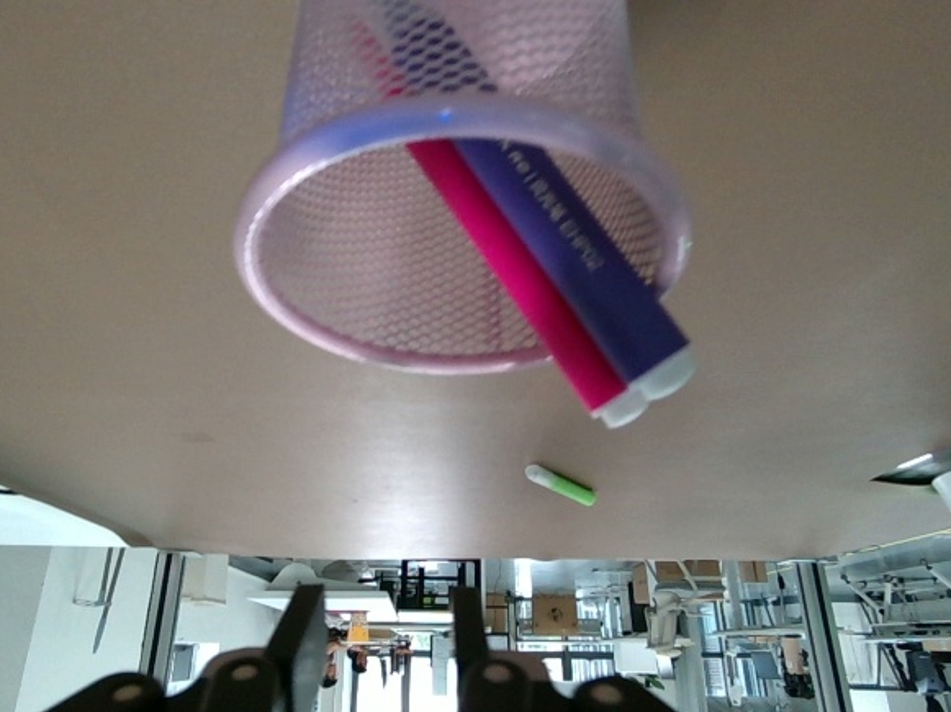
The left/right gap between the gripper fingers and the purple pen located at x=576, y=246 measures 0.04 meters right.
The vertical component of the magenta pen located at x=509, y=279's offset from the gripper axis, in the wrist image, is 0.09 meters up.
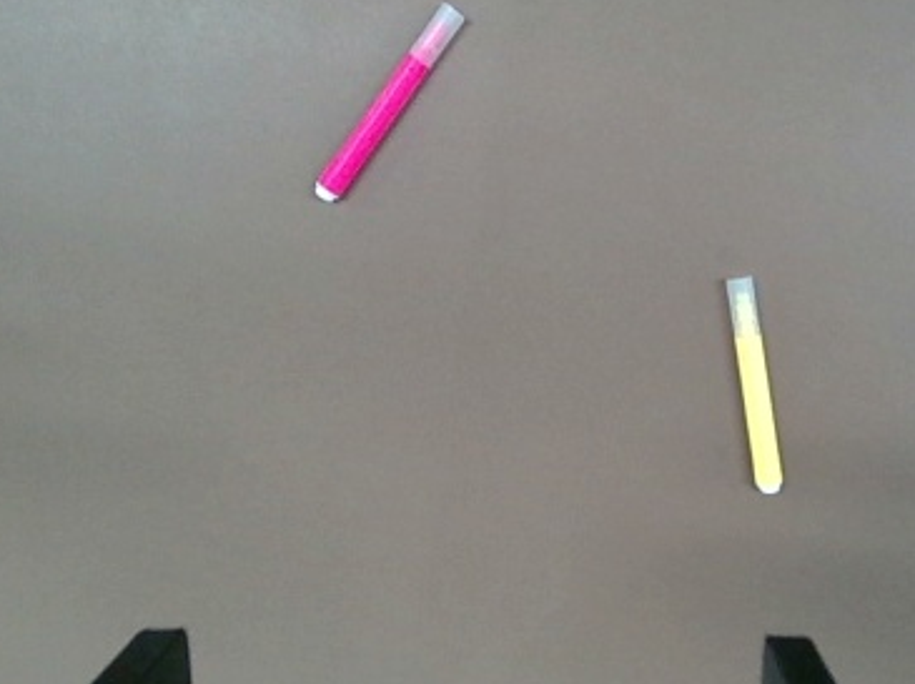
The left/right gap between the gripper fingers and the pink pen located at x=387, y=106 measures 0.08 meters left.
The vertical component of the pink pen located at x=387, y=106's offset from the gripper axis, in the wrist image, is 0.13 meters up.
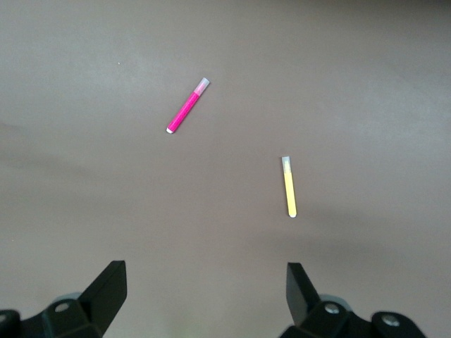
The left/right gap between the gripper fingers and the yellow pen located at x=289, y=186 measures 0.15 meters right.
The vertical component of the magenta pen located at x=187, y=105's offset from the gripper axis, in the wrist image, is 0.14 meters up.
